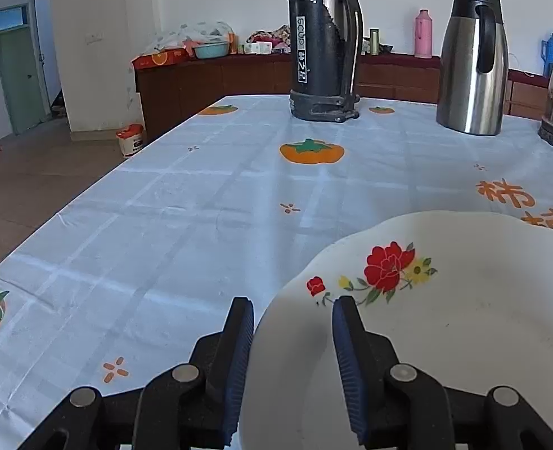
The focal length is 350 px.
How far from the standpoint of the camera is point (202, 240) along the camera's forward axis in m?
0.302

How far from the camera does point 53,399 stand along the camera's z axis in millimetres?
165

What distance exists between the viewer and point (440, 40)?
6.735 ft

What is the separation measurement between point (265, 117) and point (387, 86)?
171.1 centimetres

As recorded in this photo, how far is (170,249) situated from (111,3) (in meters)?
3.456

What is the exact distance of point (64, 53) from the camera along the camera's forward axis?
3006mm

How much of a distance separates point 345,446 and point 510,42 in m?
2.831

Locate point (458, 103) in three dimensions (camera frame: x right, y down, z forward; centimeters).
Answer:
(31.5, -21.0, 51.6)

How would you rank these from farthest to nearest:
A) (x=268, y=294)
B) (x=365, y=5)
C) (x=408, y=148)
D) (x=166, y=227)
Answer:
(x=365, y=5) > (x=408, y=148) > (x=166, y=227) > (x=268, y=294)

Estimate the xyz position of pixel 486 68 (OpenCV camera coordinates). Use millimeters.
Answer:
(333, -249, 436)

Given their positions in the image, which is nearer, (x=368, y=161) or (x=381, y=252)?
(x=381, y=252)

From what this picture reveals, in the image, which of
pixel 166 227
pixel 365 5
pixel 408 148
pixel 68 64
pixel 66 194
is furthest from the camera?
pixel 68 64

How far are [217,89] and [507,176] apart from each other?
2281 millimetres

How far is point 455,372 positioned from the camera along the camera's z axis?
12.5 cm

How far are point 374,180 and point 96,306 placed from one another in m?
0.310

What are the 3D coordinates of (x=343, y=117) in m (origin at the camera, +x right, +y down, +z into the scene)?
(0.116, -0.187, 0.578)

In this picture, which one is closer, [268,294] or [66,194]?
[268,294]

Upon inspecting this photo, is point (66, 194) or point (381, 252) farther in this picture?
point (66, 194)

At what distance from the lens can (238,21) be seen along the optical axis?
8.018 ft

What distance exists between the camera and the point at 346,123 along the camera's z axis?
570 mm

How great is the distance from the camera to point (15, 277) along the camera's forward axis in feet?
0.874

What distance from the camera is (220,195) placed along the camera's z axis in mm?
373

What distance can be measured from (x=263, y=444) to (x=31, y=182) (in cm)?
342.0
